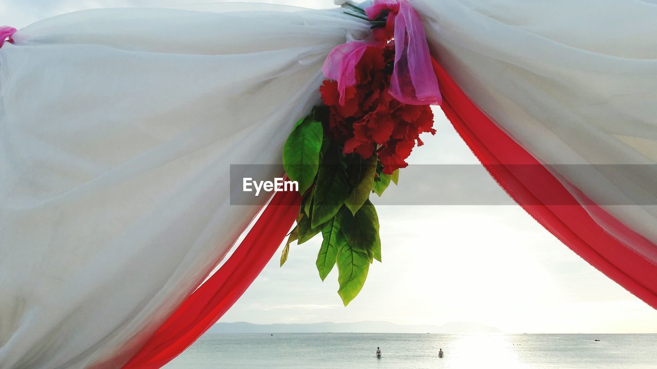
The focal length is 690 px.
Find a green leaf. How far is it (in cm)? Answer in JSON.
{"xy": [329, 188], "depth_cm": 126.0}
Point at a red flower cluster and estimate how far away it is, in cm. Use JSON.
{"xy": [375, 113], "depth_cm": 120.7}
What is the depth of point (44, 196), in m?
1.235
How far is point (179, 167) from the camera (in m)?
1.238
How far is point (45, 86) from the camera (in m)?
1.258
